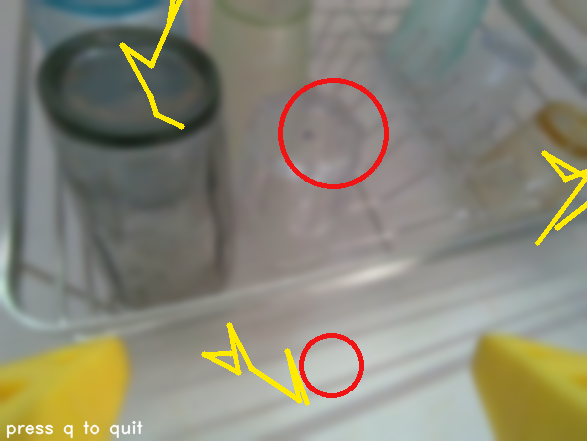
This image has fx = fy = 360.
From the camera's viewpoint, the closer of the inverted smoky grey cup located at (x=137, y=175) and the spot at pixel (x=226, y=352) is the inverted smoky grey cup located at (x=137, y=175).
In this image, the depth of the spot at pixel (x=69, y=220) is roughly 10.4 in.
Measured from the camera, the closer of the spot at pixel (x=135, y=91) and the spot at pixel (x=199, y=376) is the spot at pixel (x=135, y=91).
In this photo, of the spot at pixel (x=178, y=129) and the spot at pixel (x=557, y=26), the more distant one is the spot at pixel (x=557, y=26).
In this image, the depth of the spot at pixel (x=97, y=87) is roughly 4.6 in.
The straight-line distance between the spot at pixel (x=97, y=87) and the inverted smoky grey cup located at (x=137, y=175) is 1.2 in.
